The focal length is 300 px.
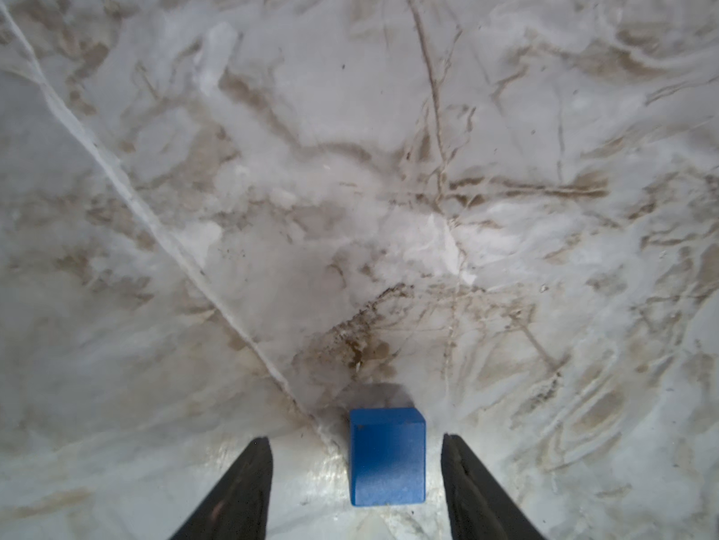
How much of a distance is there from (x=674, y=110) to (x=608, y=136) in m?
0.039

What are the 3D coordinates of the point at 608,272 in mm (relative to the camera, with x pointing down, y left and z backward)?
(1, -120, -146)

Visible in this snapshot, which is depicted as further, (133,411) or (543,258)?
(543,258)

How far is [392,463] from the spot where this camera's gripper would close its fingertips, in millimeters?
33

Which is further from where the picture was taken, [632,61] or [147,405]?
[632,61]

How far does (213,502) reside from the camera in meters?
0.066

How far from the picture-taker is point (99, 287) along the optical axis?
0.123m

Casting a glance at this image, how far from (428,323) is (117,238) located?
13.5 centimetres

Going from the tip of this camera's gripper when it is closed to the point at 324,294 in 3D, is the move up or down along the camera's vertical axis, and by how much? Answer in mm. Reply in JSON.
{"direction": "up", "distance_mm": 45}

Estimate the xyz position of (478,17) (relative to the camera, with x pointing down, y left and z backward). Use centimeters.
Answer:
(-11.0, -5.6, -14.7)

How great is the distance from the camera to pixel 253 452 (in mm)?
84

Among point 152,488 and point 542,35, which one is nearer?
point 152,488

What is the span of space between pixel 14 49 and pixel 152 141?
6.1 centimetres

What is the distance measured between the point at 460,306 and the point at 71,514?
0.179m

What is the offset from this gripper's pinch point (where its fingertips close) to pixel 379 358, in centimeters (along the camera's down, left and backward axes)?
(-1.8, -1.0, -4.1)

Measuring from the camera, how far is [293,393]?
12.8 cm

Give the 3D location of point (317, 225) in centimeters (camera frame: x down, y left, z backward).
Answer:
(-1.8, 1.8, -13.3)

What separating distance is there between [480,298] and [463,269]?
0.049ft

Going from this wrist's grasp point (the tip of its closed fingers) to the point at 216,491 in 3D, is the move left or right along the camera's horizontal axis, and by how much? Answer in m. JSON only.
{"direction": "left", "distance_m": 0.033}

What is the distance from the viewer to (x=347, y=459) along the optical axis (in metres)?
0.129

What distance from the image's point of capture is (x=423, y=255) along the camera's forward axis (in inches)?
5.41

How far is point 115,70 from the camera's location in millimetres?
129

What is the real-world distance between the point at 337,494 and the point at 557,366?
0.114 meters

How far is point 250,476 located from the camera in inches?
2.98

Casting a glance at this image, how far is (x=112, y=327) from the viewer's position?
123 millimetres
